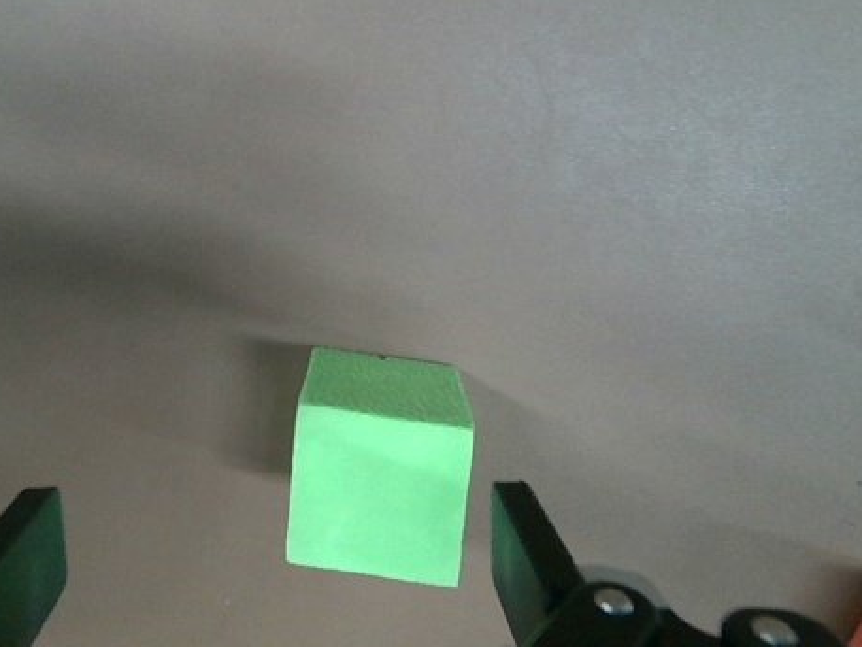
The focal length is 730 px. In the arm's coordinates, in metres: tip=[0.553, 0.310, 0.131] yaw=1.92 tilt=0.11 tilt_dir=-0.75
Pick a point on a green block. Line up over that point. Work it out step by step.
Green block: at (383, 442)
Spot straight below the gripper: (329, 318)
Error right in the picture ≈ 0.023 m
Error up in the picture ≈ -0.025 m
Picture right, in the arm's axes = (cos(yaw), sin(yaw)) = (cos(1.92), sin(1.92)) = (-0.342, 0.940)
Picture up, in the arm's axes = (-sin(yaw), cos(yaw)) = (-0.940, -0.342)
Move = error right × picture right + error up × picture up = 0.023 × (-0.342, 0.940) + (-0.025) × (-0.940, -0.342) = (0.016, 0.030) m
New position = tip + move = (0.553, 0.310) + (0.016, 0.030) = (0.569, 0.340) m
Length of the move = √(0.016² + 0.030²) = 0.034 m
Lined up before the move (within 0.02 m)? 0.034 ≥ 0.02, so no
